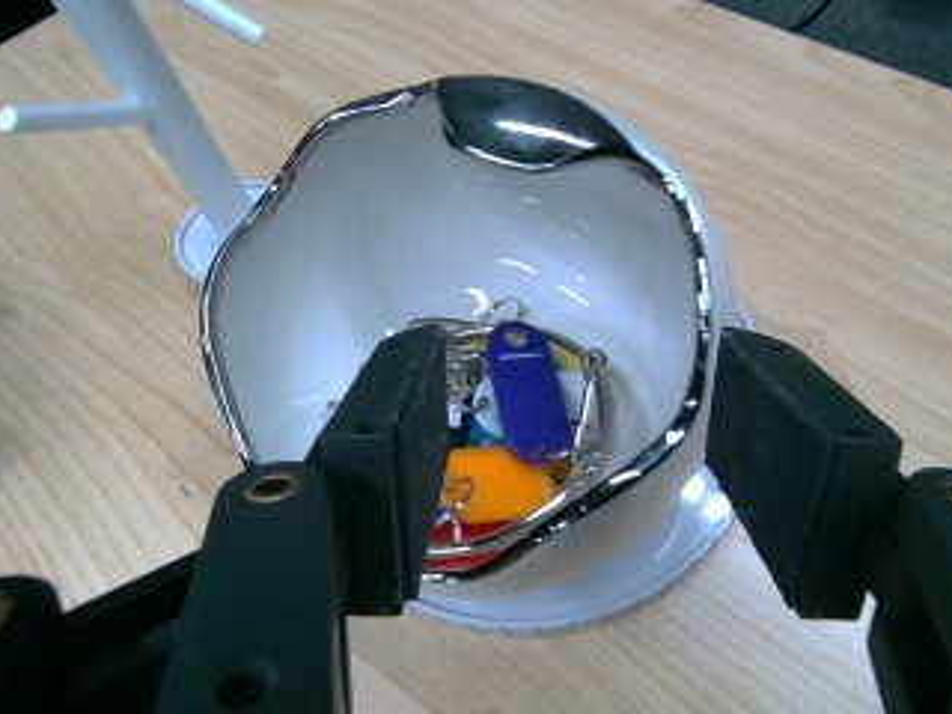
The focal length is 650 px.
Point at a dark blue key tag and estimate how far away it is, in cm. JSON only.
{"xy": [519, 361], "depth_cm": 19.9}
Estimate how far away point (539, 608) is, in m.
0.19
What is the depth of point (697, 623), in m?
0.20
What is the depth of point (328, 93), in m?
0.34
